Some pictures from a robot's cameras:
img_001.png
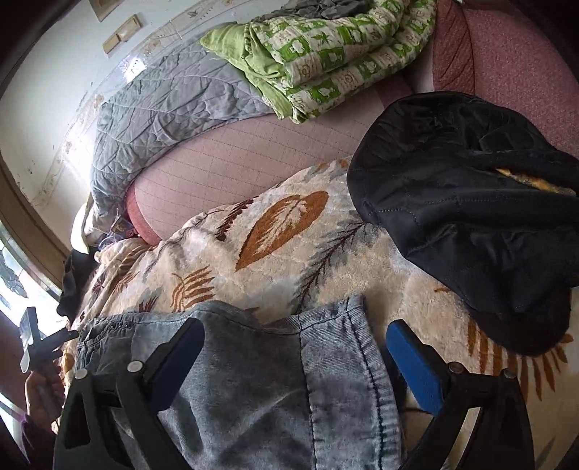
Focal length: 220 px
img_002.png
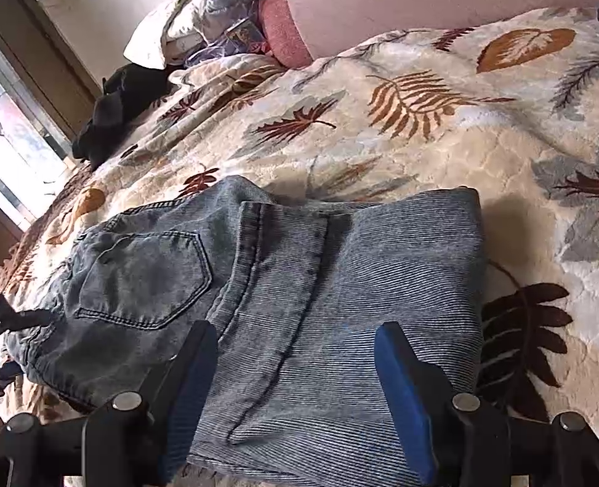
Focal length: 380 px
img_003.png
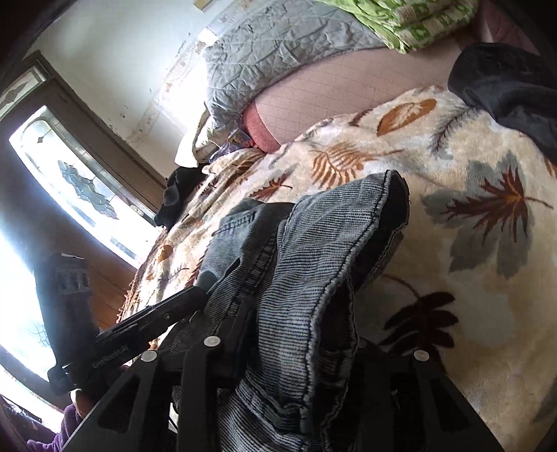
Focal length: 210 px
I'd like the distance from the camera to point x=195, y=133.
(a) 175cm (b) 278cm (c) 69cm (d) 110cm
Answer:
c
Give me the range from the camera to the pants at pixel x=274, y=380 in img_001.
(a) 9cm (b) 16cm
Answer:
b
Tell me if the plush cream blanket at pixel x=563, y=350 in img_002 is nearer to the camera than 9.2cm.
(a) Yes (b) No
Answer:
b
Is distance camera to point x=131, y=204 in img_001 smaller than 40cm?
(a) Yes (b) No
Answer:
b
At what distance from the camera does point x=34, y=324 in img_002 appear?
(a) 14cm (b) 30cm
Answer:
b
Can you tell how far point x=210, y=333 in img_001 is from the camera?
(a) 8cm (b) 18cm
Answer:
b
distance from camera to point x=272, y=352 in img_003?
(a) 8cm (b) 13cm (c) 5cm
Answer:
a
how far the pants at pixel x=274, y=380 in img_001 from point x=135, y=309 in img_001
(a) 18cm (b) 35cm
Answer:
b
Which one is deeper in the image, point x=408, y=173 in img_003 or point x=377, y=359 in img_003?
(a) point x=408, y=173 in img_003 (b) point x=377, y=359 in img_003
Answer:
a
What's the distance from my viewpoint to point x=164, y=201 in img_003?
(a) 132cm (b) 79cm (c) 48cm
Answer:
b
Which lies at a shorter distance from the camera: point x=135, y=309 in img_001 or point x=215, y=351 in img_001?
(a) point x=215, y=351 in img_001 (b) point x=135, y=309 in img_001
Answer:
a
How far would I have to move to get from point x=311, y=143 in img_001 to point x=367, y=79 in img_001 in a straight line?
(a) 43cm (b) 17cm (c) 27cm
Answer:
b
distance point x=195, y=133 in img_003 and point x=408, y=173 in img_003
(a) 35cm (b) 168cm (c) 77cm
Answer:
c
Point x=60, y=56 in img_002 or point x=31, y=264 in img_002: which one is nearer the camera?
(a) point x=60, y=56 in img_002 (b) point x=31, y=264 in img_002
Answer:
b
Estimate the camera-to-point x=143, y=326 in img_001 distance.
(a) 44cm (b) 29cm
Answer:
b
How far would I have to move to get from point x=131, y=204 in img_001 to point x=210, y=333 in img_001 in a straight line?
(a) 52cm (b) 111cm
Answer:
a
